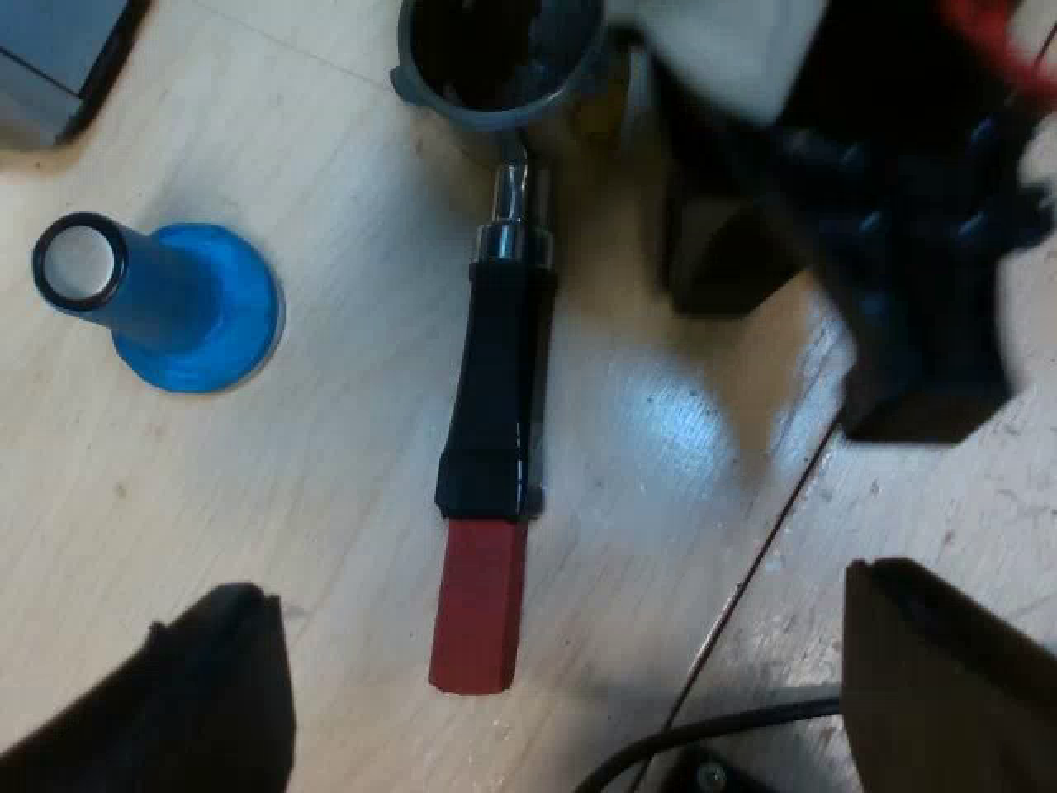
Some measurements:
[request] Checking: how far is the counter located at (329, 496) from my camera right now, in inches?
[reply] Around 11.8 inches
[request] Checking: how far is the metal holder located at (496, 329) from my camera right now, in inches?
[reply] Around 10.8 inches
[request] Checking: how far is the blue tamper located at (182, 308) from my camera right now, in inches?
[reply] Around 10.5 inches
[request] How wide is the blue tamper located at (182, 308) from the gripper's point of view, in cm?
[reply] Around 4.6 centimetres
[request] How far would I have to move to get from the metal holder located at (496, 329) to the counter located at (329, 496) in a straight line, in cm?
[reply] Around 7.4 centimetres
